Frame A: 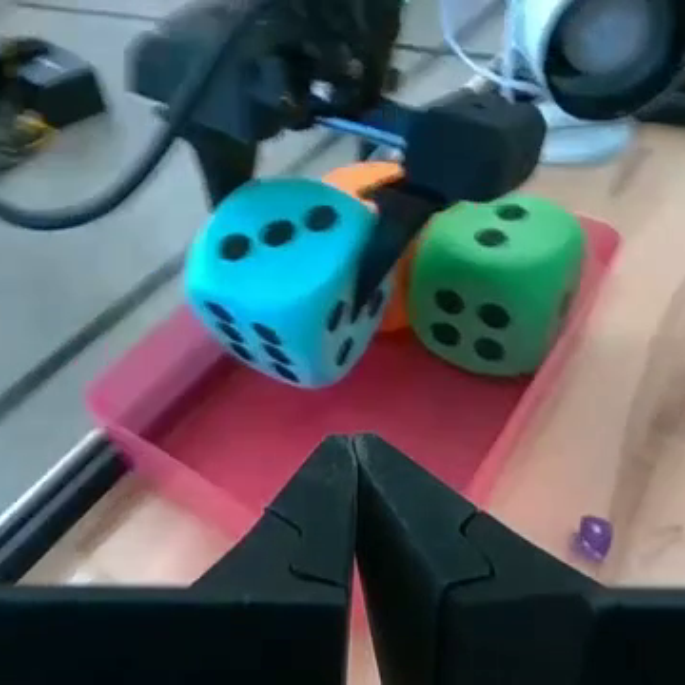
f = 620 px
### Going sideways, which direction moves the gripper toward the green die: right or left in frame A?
right

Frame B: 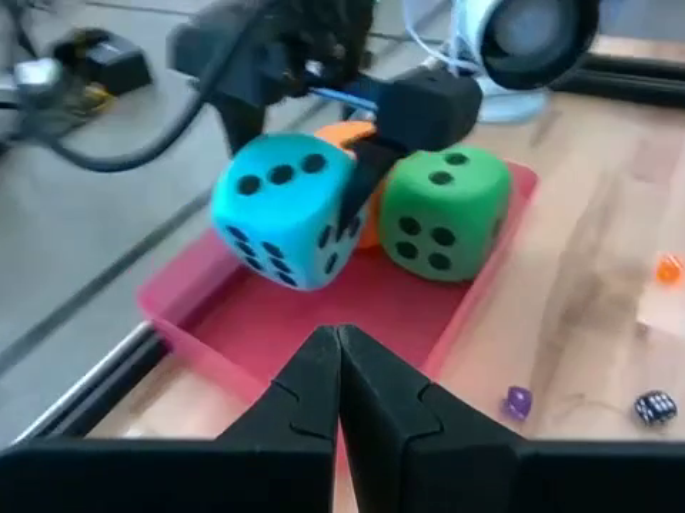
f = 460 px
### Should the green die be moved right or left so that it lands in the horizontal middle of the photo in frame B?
left

